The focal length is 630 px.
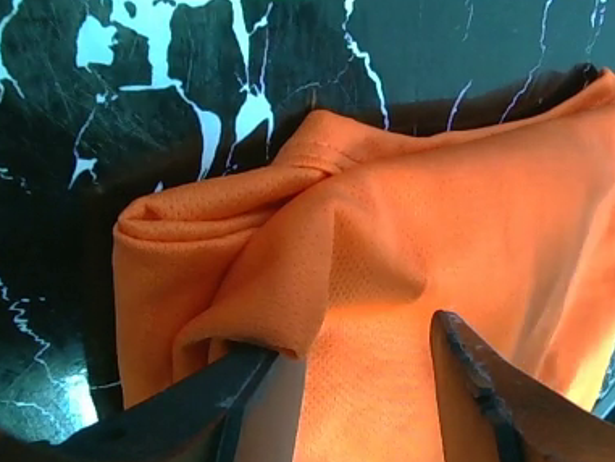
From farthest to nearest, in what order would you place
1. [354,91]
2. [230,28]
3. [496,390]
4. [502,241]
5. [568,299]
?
[568,299] → [502,241] → [354,91] → [230,28] → [496,390]

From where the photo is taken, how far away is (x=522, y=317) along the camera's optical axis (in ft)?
0.652

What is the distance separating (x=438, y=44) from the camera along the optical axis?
15.3 cm

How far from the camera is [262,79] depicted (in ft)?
0.404

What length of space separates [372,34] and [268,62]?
0.028 metres

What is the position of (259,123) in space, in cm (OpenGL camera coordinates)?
(-0.9, 2.1, -12.7)

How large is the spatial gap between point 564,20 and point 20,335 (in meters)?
0.170

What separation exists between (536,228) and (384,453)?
7.9cm

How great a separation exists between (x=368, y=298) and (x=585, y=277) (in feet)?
0.408

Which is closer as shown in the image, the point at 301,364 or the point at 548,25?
the point at 301,364

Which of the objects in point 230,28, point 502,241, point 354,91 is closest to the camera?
point 230,28

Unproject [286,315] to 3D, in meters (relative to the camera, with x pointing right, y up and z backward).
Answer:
(-0.004, -0.015, -0.115)

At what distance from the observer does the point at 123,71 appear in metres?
0.104

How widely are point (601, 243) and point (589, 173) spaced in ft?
0.151

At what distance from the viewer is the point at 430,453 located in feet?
0.614

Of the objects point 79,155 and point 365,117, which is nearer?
point 79,155

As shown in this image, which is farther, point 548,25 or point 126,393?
point 548,25

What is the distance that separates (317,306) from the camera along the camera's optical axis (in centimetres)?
12.0

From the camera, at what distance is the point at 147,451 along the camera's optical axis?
66 mm

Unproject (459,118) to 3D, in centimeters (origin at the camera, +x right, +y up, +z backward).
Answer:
(4.2, 3.1, -17.3)

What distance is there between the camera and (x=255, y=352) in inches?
4.35

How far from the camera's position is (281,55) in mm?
123
